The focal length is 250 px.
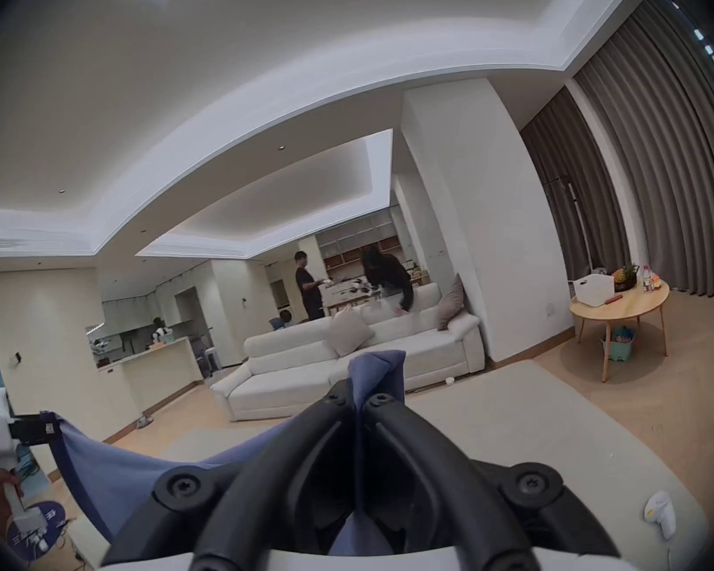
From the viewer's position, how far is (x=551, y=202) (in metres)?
2.76

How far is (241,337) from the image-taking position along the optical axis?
16.975ft

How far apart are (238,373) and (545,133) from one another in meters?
5.01

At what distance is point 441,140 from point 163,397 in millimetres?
5165

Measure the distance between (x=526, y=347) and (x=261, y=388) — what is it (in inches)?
94.91

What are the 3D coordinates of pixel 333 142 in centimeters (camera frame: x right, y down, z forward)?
(-23.3, -140.0, 216.7)

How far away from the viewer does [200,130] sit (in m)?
1.59

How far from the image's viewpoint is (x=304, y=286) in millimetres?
3955

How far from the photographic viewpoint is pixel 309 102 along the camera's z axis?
5.111 feet

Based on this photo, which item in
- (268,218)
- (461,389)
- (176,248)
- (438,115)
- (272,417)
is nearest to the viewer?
(461,389)

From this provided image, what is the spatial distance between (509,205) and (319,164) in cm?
248.4

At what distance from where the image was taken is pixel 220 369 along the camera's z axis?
4883 mm

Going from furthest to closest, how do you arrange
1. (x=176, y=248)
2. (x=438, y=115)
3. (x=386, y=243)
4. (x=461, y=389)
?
(x=386, y=243) → (x=176, y=248) → (x=438, y=115) → (x=461, y=389)

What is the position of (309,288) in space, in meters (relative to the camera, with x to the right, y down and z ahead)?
(-0.766, 0.057, 3.933)

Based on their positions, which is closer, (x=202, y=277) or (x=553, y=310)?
(x=553, y=310)

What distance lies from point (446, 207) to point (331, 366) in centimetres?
174.9

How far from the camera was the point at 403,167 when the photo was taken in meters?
3.47

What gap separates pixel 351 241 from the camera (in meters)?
5.48

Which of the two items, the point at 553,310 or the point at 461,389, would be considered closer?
the point at 461,389

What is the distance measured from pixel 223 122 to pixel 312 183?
2.14 m

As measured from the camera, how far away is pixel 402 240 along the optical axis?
5349mm

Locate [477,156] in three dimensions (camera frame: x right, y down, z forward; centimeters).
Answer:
(91.7, -97.0, 157.6)

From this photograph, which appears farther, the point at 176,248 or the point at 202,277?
the point at 202,277
